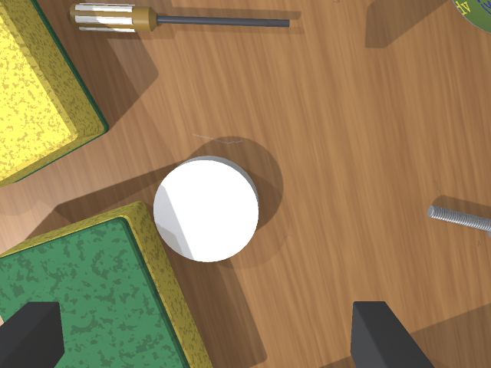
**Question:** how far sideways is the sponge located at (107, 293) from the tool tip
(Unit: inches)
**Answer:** left: 2.1

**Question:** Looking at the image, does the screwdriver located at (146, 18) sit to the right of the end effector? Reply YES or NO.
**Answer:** NO

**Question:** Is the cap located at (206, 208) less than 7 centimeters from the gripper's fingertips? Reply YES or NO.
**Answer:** NO

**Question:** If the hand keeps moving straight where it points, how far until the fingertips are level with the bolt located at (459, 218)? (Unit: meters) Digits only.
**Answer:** 0.100

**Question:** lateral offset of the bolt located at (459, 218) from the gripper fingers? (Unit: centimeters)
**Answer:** right: 11.0

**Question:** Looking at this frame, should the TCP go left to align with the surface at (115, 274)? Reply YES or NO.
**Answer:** YES

